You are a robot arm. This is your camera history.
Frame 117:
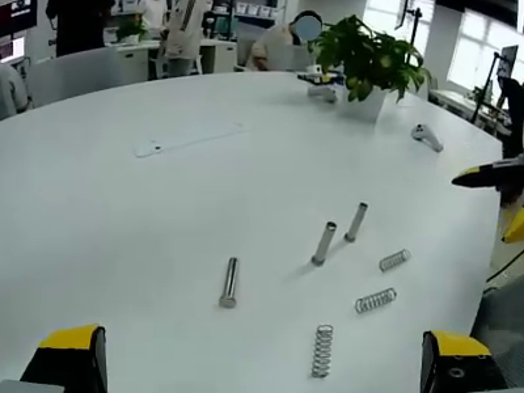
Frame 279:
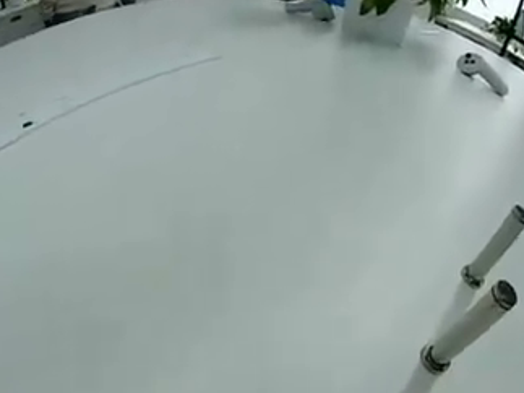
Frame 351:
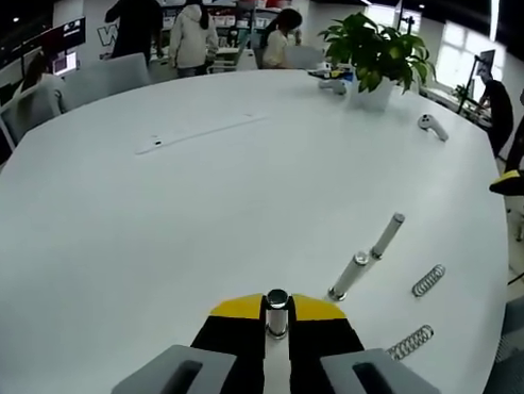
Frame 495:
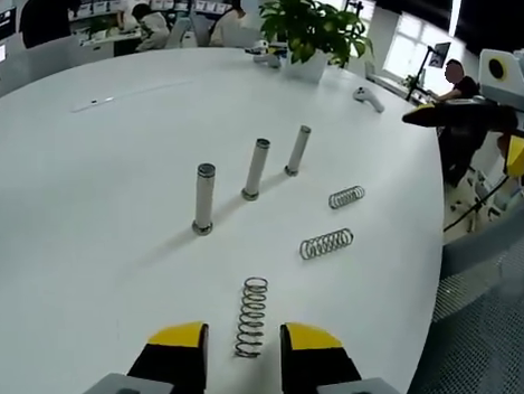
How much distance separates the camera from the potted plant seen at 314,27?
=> 22.8 inches.
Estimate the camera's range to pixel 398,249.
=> 8.5 inches.
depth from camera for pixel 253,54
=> 42.6 inches.
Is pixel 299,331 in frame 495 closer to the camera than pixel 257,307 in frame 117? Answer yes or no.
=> Yes.
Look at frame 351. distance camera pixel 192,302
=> 6.7 inches.
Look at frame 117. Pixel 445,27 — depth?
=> 149.7 inches.
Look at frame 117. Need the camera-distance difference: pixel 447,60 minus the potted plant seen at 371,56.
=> 132.3 inches.
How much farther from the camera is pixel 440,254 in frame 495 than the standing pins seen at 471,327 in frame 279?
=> 4.5 inches.
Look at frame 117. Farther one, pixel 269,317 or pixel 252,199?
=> Pixel 252,199.
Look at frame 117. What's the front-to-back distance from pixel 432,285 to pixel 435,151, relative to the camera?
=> 17.3 inches.
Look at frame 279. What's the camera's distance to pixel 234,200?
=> 8.2 inches.
